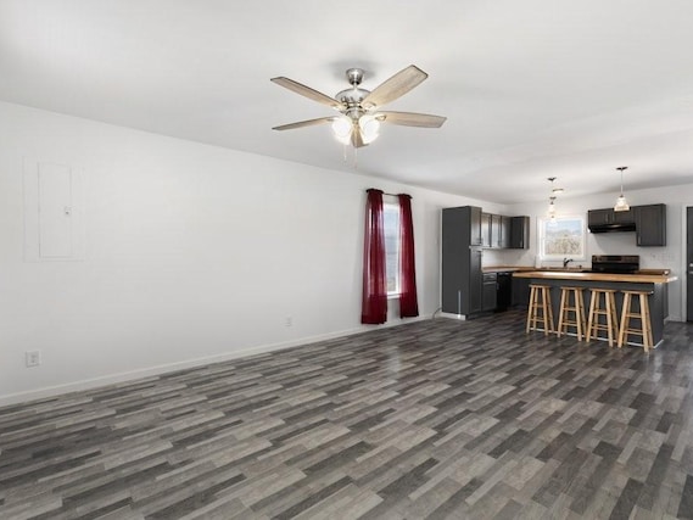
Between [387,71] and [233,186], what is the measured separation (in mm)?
2597

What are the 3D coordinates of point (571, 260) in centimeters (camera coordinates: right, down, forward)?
(503, 0, 784)

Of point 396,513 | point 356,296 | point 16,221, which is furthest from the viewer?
point 356,296

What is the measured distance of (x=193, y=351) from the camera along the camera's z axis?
417cm

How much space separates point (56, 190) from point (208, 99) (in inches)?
66.7

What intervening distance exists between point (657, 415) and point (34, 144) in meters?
5.70

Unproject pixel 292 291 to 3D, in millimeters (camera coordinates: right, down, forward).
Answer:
(-735, 439, 5016)

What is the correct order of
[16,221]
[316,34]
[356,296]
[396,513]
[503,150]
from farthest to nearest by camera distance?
[356,296] > [503,150] > [16,221] > [316,34] > [396,513]

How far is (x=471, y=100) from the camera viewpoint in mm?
2976

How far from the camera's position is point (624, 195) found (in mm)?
6988

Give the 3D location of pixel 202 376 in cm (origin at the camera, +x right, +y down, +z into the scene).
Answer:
(-150, 123, 383)

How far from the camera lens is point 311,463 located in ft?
7.34

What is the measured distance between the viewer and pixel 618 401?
3.05m

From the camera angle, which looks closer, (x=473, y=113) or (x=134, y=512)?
(x=134, y=512)

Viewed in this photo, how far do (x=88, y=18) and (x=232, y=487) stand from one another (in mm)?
2712

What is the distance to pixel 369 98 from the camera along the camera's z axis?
2.35 meters

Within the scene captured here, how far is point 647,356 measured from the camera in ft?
14.3

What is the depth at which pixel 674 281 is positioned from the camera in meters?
6.45

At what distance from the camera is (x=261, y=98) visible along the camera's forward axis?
2.99m

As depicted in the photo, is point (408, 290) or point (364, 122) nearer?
point (364, 122)

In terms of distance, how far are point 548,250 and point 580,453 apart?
701 cm

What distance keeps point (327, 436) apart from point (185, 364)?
2279 mm

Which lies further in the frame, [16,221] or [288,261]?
[288,261]
